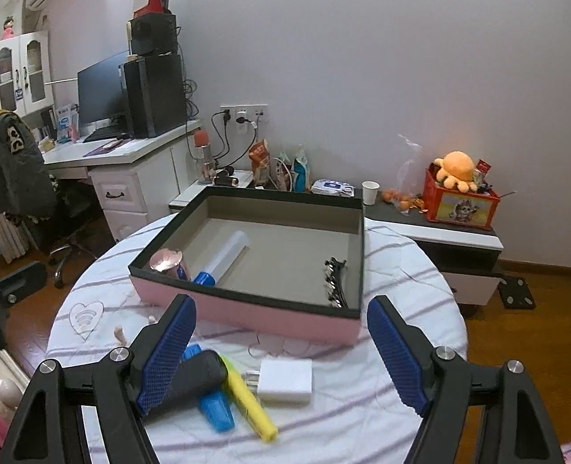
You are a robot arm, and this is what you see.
| depth to the point at (285, 234) | 44.9 cm. |
| lens-to-point at (180, 327) distance | 9.6 cm. |
| the point at (489, 128) z distance from camera | 94.7 cm. |
| sensor-to-point at (113, 148) distance | 99.9 cm. |
| depth reading for the point at (188, 45) | 108.9 cm. |
